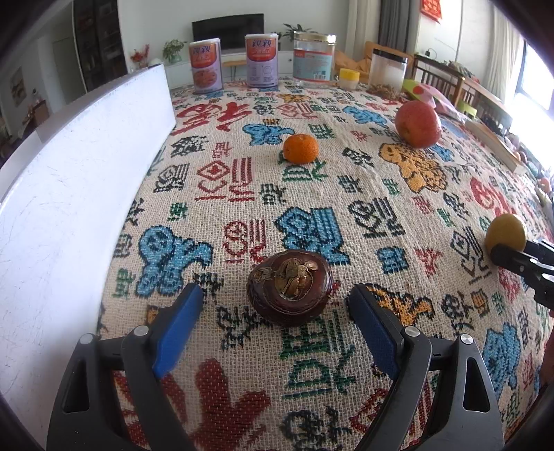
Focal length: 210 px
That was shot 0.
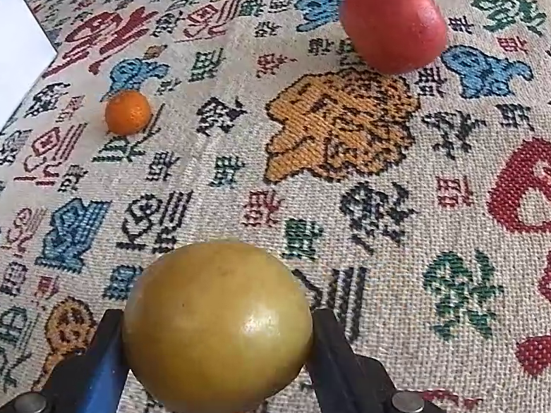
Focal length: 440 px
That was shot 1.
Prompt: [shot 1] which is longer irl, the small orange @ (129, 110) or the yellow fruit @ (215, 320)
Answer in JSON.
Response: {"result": "yellow fruit"}

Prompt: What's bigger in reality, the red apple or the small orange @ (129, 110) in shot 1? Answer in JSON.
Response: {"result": "red apple"}

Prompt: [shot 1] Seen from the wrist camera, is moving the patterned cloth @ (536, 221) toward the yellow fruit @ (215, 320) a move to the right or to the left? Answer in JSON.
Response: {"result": "left"}

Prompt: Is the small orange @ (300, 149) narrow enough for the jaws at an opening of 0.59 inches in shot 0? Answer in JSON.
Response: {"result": false}

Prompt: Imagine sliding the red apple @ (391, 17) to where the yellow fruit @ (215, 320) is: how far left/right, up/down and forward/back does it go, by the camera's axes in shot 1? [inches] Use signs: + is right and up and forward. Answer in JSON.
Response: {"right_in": -3.7, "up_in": -5.0, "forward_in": -4.4}

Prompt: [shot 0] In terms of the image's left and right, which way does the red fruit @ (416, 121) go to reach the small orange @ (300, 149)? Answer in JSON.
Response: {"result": "left"}

